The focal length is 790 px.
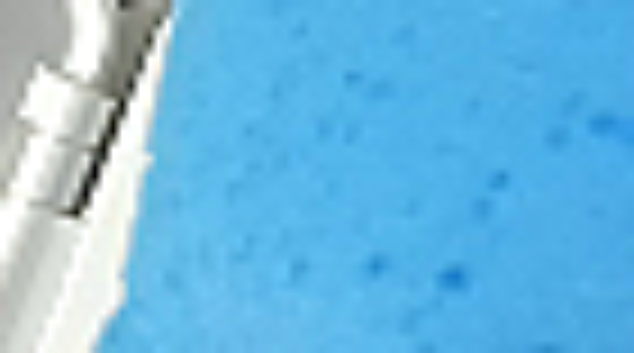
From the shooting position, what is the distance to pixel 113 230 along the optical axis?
0.25 m

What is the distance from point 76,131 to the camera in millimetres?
254

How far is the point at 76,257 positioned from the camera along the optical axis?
0.832 ft

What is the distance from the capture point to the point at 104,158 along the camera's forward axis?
0.26 m

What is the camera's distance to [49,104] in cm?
25.6

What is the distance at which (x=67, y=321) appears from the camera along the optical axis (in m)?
0.25

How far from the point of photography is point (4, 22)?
250 mm

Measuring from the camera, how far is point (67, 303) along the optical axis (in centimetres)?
25.1
